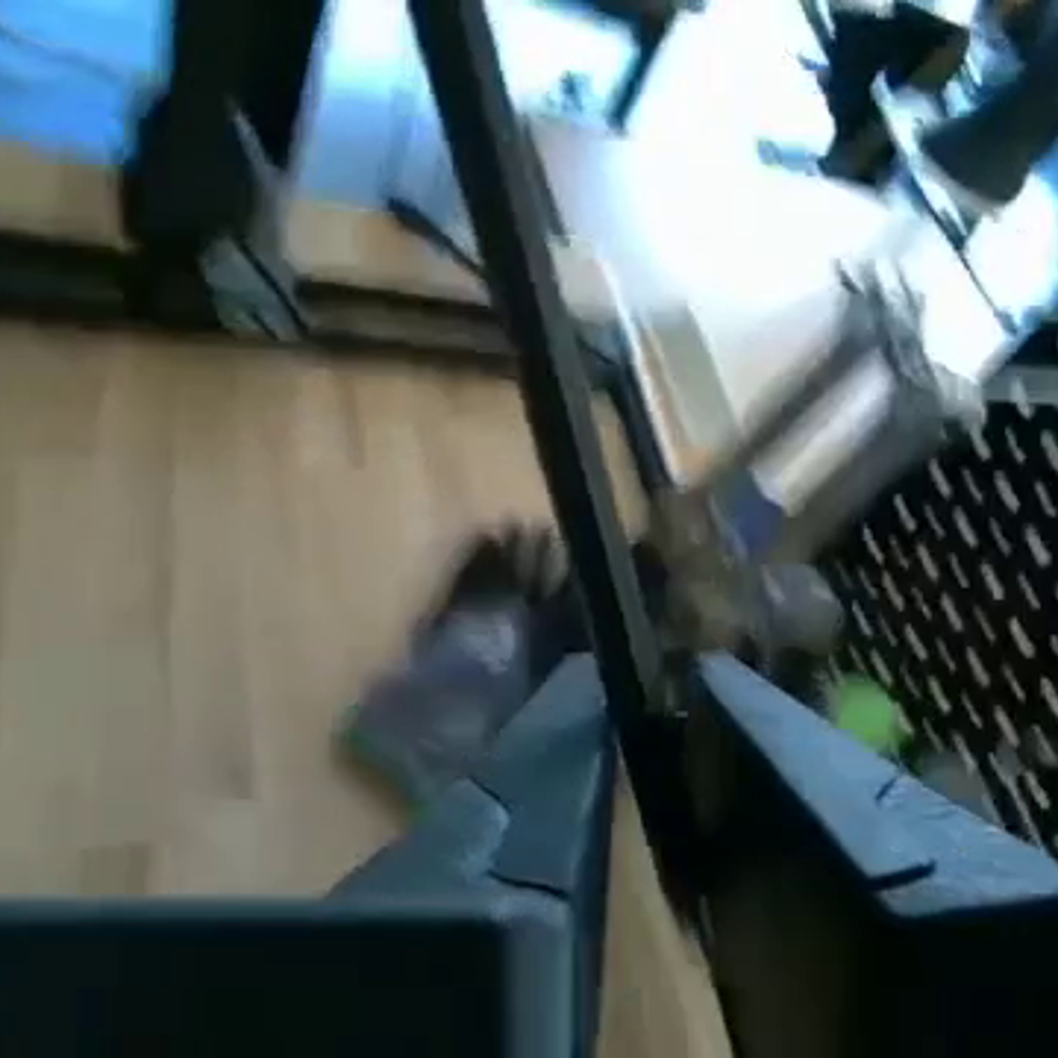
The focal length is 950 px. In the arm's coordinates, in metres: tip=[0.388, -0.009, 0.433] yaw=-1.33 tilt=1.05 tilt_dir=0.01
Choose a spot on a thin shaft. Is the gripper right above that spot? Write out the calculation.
Thin shaft: pixel (627, 683)
Spot straight below the gripper: below the image
Error right in the image ~ -0.008 m
Error up in the image ~ -0.005 m, after correcting for the viewing angle (in raw pixels, the point is above the landing spot)
Image right, in the arm's axes = (cos(yaw), sin(yaw)) = (cos(-1.33), sin(-1.33)) = (0.238, -0.971)
Image up, in the arm's axes = (-sin(yaw), cos(yaw)) = (0.971, 0.238)
Move = error right * image right + error up * image up = -0.008 * (0.238, -0.971) + (-0.005) * (0.971, 0.238) = (-0.007, 0.007) m
Goal = tip + move = (0.388, -0.009) + (-0.007, 0.007) = (0.381, -0.002) m
Distance to move = sqrt((-0.007)**2 + 0.007**2) = 0.010 m
Lined up (within 0.02 m)? 0.010 < 0.02, so yes
